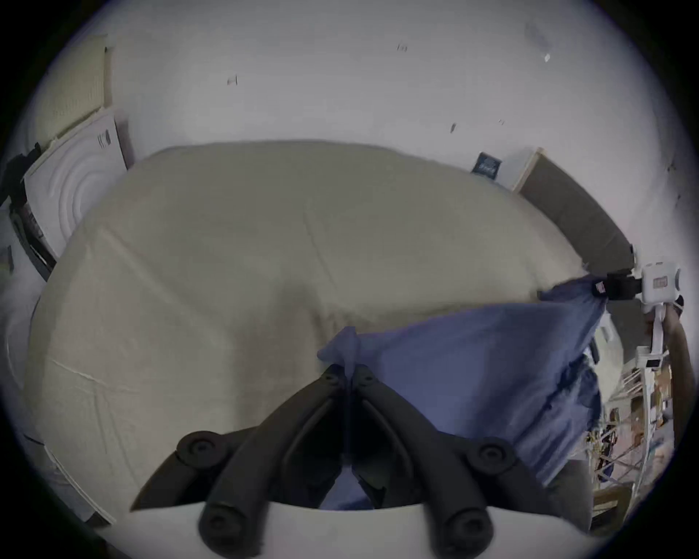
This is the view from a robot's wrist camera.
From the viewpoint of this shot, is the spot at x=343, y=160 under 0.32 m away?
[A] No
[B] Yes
A
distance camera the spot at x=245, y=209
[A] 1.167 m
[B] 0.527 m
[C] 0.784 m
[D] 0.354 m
D
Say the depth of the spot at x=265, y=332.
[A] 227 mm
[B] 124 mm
A
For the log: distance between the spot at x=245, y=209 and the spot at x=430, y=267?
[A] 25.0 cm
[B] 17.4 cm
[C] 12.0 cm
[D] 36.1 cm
D
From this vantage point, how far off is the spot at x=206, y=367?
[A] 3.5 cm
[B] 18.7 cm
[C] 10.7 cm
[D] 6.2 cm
B
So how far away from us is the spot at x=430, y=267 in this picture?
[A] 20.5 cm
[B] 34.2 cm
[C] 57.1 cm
B
